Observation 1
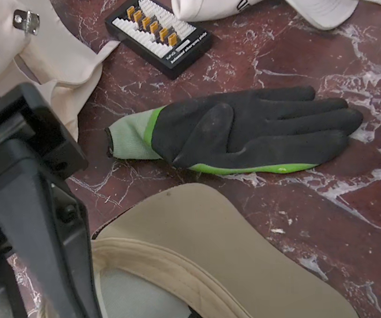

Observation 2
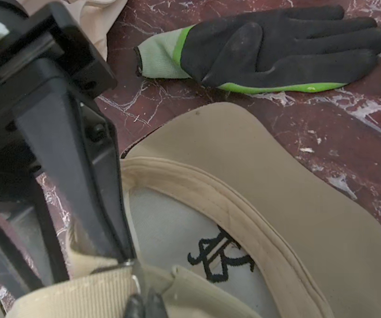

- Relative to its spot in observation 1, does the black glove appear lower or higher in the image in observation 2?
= higher
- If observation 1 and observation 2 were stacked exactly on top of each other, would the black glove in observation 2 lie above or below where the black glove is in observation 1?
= above
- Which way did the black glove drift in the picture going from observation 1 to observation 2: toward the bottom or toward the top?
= toward the top
